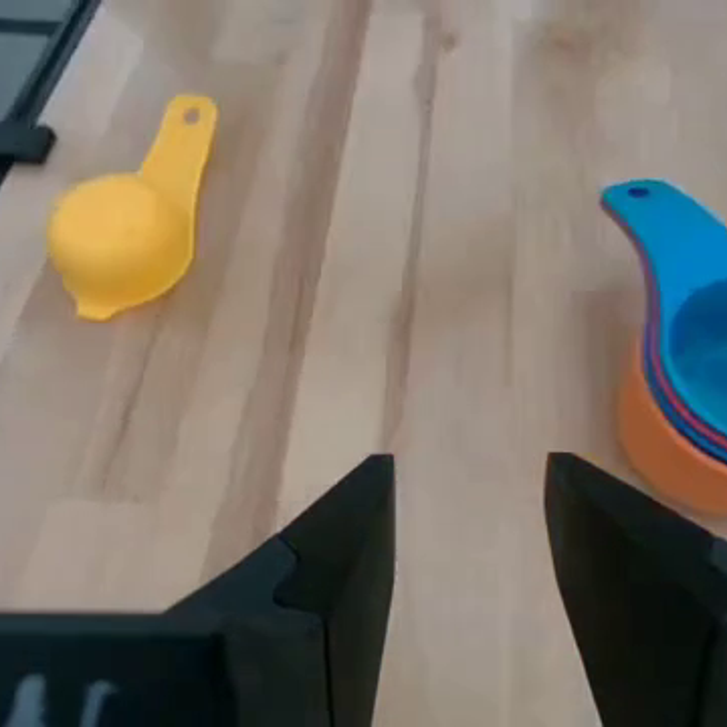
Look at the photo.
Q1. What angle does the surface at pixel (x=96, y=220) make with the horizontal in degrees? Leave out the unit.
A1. 8

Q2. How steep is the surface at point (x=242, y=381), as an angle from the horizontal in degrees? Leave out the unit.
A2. 0

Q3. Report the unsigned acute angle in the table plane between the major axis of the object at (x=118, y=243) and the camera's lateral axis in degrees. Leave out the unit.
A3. 72

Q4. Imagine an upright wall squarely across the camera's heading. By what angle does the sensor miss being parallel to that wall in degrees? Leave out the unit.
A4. 60

